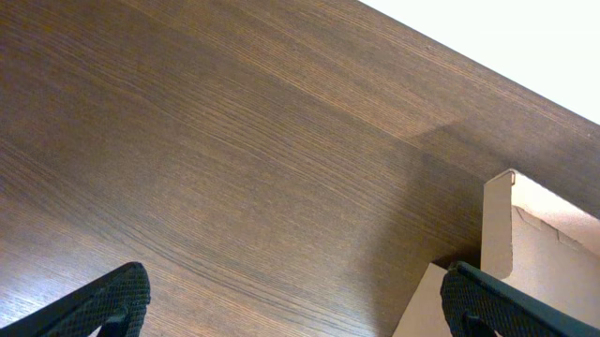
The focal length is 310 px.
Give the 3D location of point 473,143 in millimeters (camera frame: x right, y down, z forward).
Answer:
(244, -36, 427)

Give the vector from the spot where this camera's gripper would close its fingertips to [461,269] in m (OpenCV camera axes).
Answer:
(0.046, -0.005, -0.010)

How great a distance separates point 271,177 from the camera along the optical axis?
1.293 ft

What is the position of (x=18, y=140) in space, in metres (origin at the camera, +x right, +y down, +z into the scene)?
(-0.343, -0.035, 0.365)

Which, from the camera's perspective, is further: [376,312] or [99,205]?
[376,312]

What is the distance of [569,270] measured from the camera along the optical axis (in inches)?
14.57

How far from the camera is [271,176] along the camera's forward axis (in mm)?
394

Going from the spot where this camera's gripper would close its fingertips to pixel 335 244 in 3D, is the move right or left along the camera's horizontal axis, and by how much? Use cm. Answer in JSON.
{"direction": "right", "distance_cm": 4.6}

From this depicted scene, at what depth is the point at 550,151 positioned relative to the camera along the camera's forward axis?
439mm

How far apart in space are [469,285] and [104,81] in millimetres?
442

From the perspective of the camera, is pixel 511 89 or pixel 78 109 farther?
pixel 511 89

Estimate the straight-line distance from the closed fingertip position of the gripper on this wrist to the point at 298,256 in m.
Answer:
0.307

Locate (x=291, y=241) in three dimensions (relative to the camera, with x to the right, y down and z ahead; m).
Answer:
(-0.013, 0.092, 0.392)

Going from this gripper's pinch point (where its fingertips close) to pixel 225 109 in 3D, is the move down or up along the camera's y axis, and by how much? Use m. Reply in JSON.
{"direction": "up", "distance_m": 0.112}

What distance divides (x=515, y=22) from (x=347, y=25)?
197mm

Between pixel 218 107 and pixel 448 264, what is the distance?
37.3cm

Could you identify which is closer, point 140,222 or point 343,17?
point 140,222

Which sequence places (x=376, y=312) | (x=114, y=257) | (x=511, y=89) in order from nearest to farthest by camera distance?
(x=114, y=257)
(x=376, y=312)
(x=511, y=89)

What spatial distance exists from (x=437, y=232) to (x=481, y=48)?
0.255 metres

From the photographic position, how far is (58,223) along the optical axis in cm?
36.4

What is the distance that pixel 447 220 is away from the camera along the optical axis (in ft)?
1.366

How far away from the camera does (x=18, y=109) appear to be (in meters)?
0.367

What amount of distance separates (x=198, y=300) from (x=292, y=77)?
1.019ft

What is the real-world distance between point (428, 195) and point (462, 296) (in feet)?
1.169

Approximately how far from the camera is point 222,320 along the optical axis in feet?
1.239

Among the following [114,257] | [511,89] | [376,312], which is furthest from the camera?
[511,89]

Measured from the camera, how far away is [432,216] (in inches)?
16.32
